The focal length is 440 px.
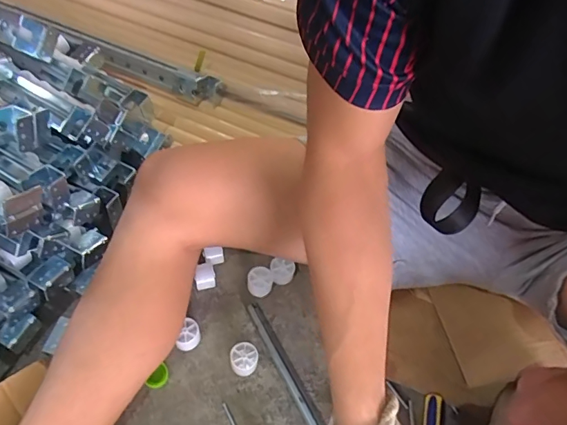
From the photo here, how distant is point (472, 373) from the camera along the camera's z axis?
0.560 metres

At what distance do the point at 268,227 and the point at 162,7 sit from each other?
0.578m

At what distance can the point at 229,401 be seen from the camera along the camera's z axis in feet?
1.739

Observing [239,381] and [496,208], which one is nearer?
[496,208]

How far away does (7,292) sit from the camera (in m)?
0.490

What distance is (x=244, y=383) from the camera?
54.4 centimetres

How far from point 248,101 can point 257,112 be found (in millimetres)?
27

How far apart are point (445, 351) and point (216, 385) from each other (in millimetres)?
290

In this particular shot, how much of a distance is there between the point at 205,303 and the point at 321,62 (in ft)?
1.246

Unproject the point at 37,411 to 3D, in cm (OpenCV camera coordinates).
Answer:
(-24.8, 20.1, 42.9)

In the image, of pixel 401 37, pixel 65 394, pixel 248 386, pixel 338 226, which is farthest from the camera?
pixel 248 386

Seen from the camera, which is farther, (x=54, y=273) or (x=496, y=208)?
(x=54, y=273)

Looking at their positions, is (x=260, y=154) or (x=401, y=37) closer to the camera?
(x=401, y=37)

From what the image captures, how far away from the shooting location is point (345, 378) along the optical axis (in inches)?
14.02

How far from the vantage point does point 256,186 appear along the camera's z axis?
496mm

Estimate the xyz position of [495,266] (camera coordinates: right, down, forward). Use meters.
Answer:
(0.221, 0.057, 0.483)

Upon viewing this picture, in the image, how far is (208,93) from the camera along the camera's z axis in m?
0.778

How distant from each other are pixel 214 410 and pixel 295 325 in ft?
0.482

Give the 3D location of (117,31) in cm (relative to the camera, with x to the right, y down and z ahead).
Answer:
(-31.9, -34.9, 83.0)

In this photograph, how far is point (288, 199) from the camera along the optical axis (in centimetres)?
50.4

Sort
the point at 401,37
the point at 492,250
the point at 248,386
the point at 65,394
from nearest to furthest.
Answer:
the point at 401,37 < the point at 65,394 < the point at 492,250 < the point at 248,386

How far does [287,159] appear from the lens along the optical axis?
51.0 cm

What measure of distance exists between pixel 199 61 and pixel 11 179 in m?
0.415
